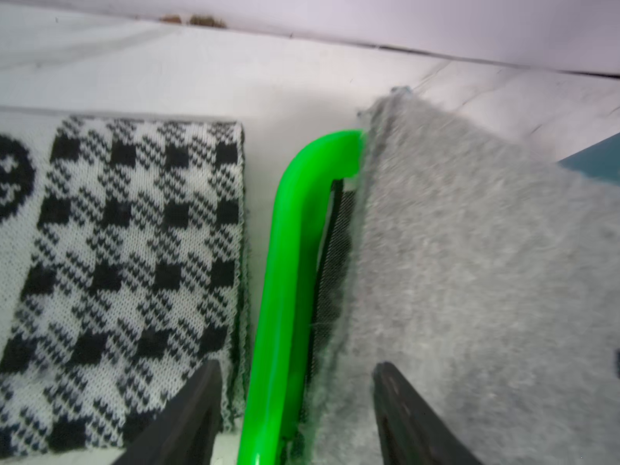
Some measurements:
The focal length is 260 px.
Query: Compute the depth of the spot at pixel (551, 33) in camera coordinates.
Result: 376 mm
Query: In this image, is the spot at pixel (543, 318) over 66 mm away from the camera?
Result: yep
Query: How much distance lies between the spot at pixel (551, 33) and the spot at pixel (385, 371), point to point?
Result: 532 mm
